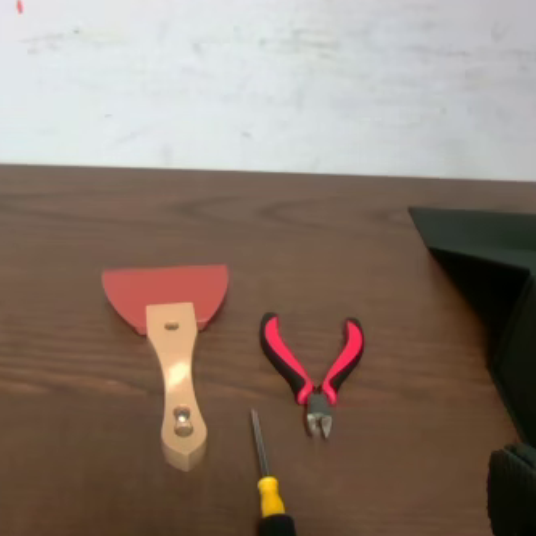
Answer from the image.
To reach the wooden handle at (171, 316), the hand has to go left.
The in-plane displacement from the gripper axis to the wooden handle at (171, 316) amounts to 0.046 m left and 0.110 m down.
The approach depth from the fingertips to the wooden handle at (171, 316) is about 0.248 m.
